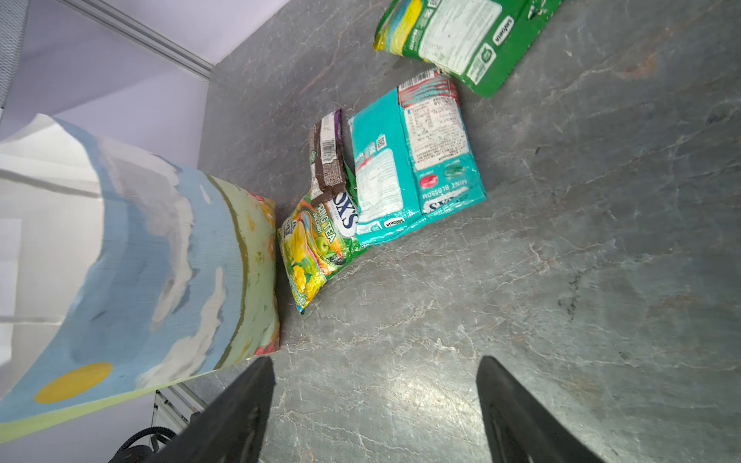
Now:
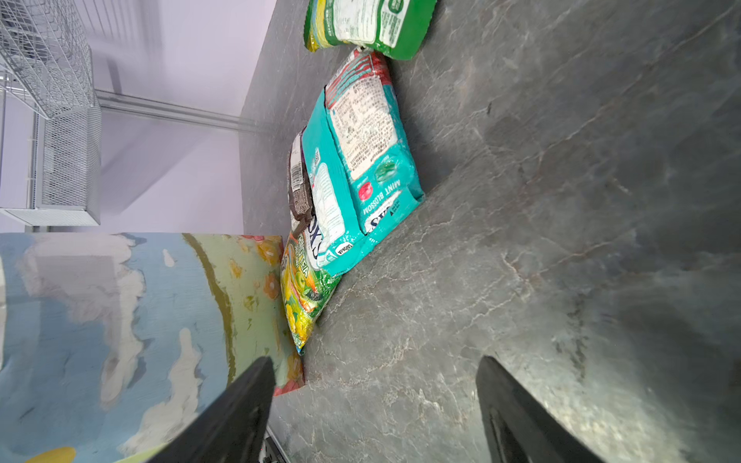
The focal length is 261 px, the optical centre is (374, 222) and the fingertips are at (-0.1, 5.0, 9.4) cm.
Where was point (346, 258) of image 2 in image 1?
[390, 230]
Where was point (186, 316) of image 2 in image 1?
[221, 256]
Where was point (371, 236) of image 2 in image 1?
[427, 216]
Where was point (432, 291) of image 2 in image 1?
[464, 265]
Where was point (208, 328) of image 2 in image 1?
[233, 272]
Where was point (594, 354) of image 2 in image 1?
[581, 306]
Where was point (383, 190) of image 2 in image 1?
[449, 184]
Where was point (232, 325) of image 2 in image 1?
[248, 275]
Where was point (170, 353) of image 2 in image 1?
[208, 288]
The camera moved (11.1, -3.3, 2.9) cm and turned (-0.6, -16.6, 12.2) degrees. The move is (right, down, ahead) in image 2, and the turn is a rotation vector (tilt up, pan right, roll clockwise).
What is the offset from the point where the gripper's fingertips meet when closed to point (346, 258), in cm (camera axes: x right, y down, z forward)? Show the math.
Match in image 1: (390, 230)
Lens distortion: small
Without the rotation = (390, 230) rotated by (0.6, 16.6, -12.2) degrees = (470, 215)
Parallax in x = 470 - 346 = 124 px
Pixels from centre = 470 - 374 = 96 px
Depth = (focal length · move right - pixels from centre · move ahead) / parallax = (261 · 11.1 - 96 · 2.9) / 124 = (2897.1 - 278.4) / 124 = 2618.7 / 124 = 21.1 cm
Right of the camera ≈ -2.3 cm
Down from the camera ≈ 2.7 cm
Offset = (right, down, depth) - fingertips = (-2.3, 2.7, 21.1) - (-0.1, 5.0, 9.4) = (-2.2, -2.3, 11.7) cm
Between the fingers? no
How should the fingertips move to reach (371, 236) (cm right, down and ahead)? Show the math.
Match in image 1: (427, 216)
Lens distortion: small
Without the rotation = (427, 216) rotated by (0.6, 16.6, -12.2) degrees = (509, 192)
Parallax in x = 509 - 371 = 138 px
Pixels from centre = 509 - 374 = 135 px
Depth = (focal length · move right - pixels from centre · move ahead) / parallax = (261 · 11.1 - 135 · 2.9) / 138 = (2897.1 - 391.5) / 138 = 2505.6 / 138 = 18.2 cm
Right of the camera = (x - centre x) · depth / focal length = (371 - 374) · 18.2 / 261 = -0.2 cm
Down from the camera = (y - centre y) · depth / focal length = (236 - 222) · 18.2 / 261 = 1.0 cm
Offset = (right, down, depth) - fingertips = (-0.2, 1.0, 18.2) - (-0.1, 5.0, 9.4) = (-0.1, -4.0, 8.8) cm
Between the fingers? no
